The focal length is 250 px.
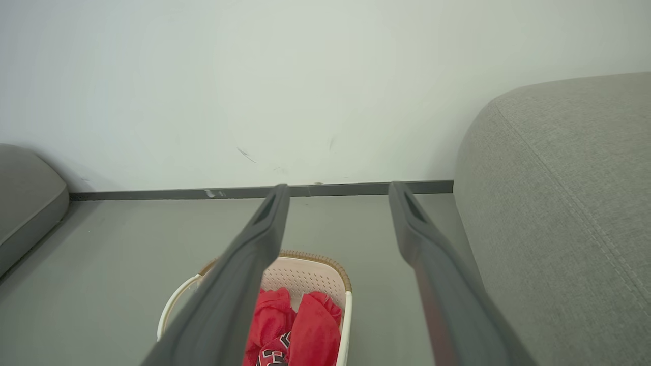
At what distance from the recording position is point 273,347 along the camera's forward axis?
1.285 ft

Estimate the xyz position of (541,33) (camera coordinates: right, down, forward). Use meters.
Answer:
(0.360, -0.249, 0.409)

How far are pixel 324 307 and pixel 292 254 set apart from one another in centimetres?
11.1

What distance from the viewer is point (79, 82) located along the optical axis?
0.640 m

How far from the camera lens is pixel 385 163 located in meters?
0.656

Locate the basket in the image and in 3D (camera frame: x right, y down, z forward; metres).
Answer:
(310, 272), at (-0.032, 0.170, 0.470)

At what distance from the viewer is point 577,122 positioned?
0.280 metres

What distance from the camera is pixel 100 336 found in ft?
1.847

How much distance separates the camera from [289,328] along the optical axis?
429 mm

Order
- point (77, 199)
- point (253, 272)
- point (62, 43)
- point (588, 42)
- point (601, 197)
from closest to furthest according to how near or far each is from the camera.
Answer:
1. point (253, 272)
2. point (601, 197)
3. point (588, 42)
4. point (62, 43)
5. point (77, 199)

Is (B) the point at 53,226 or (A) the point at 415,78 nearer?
(A) the point at 415,78

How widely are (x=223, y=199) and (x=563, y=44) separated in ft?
3.061

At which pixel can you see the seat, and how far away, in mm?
(559,203), 243 mm

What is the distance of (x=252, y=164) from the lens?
0.739m

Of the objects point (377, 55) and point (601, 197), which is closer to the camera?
point (601, 197)

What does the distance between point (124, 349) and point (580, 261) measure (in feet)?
2.644

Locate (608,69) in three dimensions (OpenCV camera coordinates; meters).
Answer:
(0.499, -0.200, 0.421)

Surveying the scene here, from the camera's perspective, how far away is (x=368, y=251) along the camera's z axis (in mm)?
609

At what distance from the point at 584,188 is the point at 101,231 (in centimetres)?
121.8
